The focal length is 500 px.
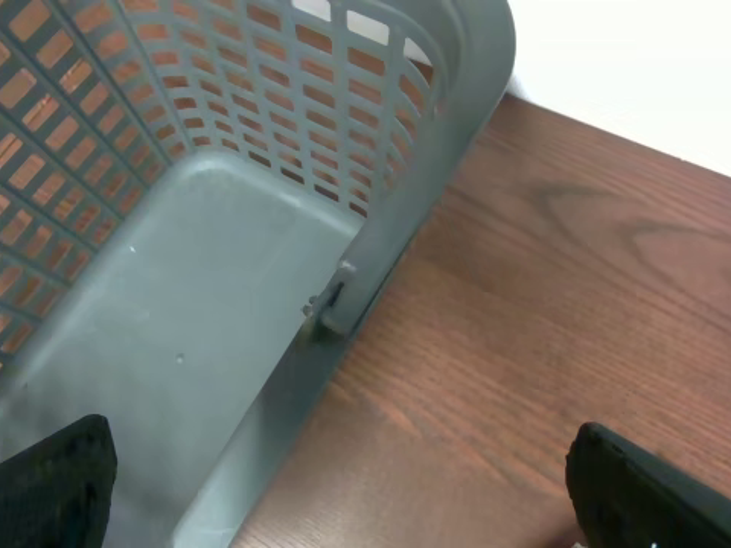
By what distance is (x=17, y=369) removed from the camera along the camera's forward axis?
0.402m

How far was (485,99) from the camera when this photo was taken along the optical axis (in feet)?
0.611

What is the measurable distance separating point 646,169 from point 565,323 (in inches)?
7.24

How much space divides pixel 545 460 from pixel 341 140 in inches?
11.72

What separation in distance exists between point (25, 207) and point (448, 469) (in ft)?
1.234

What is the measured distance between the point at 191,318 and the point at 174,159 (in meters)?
0.150

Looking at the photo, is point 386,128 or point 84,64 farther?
point 84,64

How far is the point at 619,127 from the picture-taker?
0.500m

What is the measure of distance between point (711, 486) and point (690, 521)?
421 millimetres

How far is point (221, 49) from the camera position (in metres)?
0.341

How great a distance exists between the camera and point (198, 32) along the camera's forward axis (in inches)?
12.98

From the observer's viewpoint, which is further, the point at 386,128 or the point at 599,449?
the point at 386,128

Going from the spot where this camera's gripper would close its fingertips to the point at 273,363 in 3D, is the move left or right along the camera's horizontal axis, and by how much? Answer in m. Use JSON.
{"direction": "left", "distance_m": 0.074}

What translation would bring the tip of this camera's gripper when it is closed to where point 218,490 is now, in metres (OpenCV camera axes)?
(-0.040, 0.031, 0.051)

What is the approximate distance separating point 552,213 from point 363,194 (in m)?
0.189

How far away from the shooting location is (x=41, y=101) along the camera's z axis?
1.045 feet

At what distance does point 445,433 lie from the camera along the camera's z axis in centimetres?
41.0

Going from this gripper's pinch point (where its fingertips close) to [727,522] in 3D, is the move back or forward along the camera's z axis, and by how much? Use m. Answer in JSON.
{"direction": "back", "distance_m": 0.033}

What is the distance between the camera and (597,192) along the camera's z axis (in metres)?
0.484

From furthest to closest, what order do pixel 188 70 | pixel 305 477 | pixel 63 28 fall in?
pixel 305 477
pixel 188 70
pixel 63 28

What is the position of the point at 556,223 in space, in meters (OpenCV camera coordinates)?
(0.180, -0.048, 0.474)

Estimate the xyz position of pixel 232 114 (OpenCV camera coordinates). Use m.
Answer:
(-0.109, -0.130, 0.400)

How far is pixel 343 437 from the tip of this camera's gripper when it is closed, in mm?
331

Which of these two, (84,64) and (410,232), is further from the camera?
(84,64)

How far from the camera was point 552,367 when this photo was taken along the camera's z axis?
427mm

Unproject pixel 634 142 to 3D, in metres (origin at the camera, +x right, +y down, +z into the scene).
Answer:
(0.269, -0.132, 0.502)

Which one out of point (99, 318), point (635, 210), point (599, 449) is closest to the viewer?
point (599, 449)
